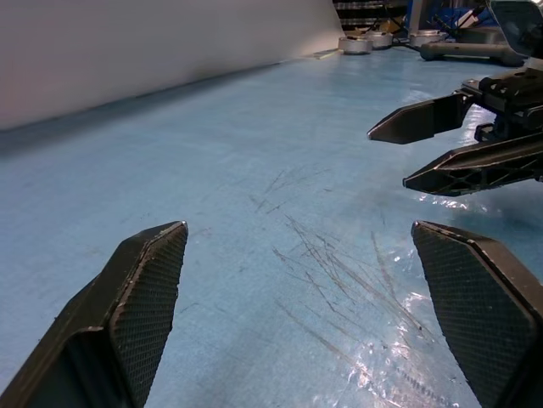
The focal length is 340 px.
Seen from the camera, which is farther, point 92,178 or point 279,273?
point 92,178

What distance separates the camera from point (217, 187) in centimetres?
29.1

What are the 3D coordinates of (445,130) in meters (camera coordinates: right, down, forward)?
(0.132, -0.058, 0.253)

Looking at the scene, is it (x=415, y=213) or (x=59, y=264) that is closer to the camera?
(x=59, y=264)

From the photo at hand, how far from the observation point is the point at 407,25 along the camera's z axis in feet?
3.66

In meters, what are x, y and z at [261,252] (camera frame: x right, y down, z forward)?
(-0.006, 0.029, 0.211)

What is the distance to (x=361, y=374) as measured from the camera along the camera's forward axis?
5.50 inches

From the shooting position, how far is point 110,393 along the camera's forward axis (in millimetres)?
64

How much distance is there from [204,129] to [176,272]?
36.3 centimetres

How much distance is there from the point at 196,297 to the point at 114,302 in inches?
4.80

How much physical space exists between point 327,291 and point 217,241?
0.08m

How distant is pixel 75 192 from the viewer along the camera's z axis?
297 millimetres

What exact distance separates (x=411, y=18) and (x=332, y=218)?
1112 mm

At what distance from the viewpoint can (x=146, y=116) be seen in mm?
506

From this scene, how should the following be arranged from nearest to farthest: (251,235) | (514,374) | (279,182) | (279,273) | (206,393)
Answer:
1. (514,374)
2. (206,393)
3. (279,273)
4. (251,235)
5. (279,182)

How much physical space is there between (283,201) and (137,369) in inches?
7.89

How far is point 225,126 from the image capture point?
1.444ft

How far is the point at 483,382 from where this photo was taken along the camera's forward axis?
7.3 cm

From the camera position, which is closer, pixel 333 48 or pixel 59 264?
pixel 59 264

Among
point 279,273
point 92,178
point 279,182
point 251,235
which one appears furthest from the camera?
point 92,178

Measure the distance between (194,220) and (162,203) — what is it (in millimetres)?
43

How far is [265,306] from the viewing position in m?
0.17

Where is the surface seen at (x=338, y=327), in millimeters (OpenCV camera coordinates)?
(32, 58, 160)
